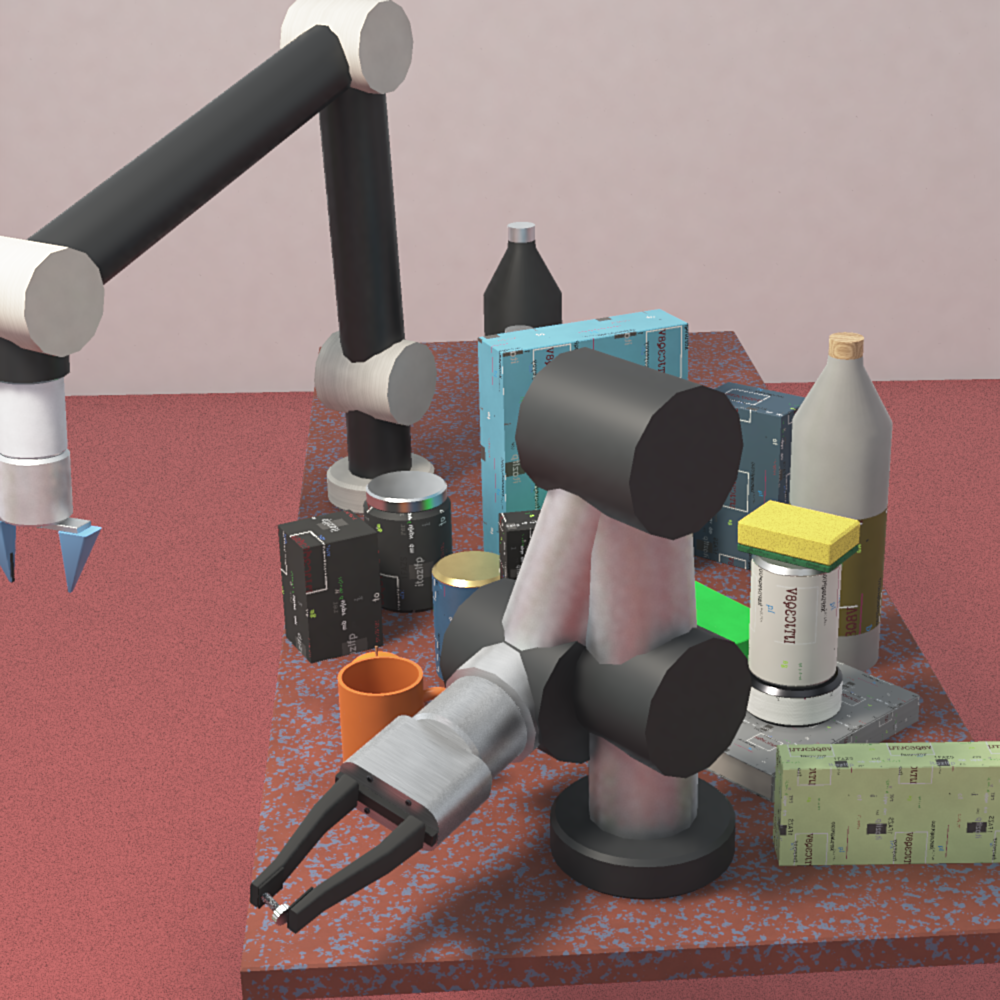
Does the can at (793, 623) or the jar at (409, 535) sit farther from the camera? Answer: jar
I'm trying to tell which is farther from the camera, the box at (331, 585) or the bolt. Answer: box
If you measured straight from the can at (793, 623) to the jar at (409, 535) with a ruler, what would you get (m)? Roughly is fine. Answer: 0.4
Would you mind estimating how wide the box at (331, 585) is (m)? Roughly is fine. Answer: 0.1
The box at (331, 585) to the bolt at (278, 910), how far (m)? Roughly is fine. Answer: 0.6
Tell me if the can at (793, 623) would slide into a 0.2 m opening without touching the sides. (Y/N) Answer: Y
